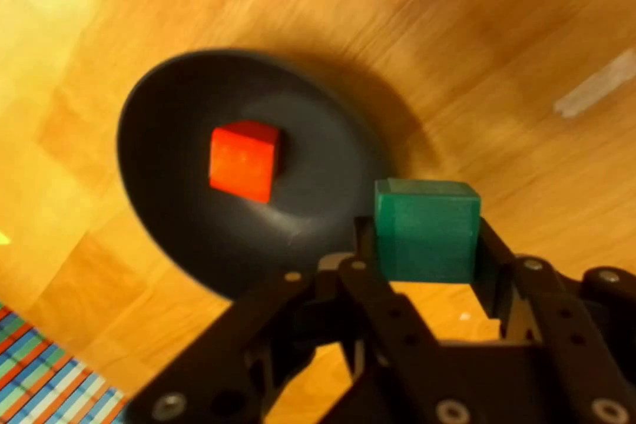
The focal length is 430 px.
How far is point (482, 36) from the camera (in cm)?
23.3
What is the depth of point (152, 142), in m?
0.271
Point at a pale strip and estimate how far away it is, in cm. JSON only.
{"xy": [599, 82], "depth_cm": 22.8}
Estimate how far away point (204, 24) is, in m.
0.276
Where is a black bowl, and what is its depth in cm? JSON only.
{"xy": [312, 168], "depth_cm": 30.6}
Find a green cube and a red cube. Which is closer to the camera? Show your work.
Green cube: pixel (428, 223), depth: about 15.1 cm
Red cube: pixel (241, 165), depth: about 29.0 cm
Depths: 15.1 < 29.0
Closer: green cube
